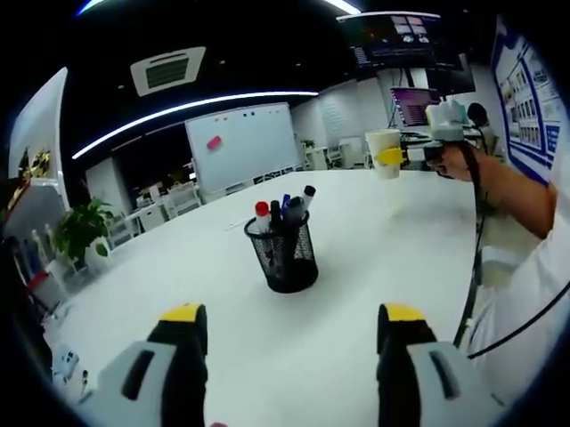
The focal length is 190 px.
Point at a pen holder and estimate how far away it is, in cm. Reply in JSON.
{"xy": [283, 249], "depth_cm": 22.5}
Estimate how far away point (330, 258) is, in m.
0.30
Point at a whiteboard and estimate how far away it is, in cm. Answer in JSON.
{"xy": [256, 146], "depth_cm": 139.6}
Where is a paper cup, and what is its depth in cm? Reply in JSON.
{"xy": [380, 140], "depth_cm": 30.1}
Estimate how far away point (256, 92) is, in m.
3.82
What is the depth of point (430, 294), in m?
0.17
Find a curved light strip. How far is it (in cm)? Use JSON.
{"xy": [294, 93], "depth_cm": 459.6}
